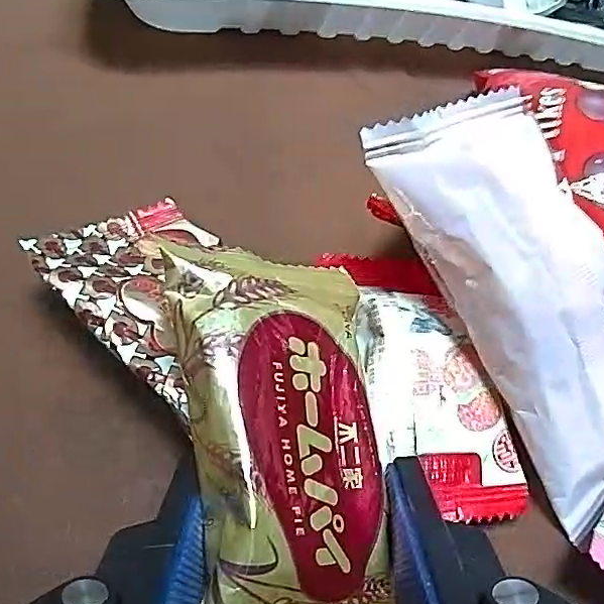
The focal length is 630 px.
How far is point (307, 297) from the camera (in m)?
0.133
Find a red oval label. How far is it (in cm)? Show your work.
Location: (303, 397)
Opposite edges: (283, 311), (345, 598)
Apparent span = √((345 - 283)² + (598 - 311)²) = 294 px
Physical span ≈ 5.7 cm
Depth = focal length × physical span / apparent span = 630 × 5.7 / 294 = 12.2 cm
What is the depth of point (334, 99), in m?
0.228
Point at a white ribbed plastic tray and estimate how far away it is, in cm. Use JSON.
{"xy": [397, 11], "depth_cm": 22.9}
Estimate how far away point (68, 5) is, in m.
0.246
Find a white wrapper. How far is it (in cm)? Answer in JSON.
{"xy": [526, 270], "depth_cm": 15.2}
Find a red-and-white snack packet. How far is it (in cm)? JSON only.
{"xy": [106, 270], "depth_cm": 15.4}
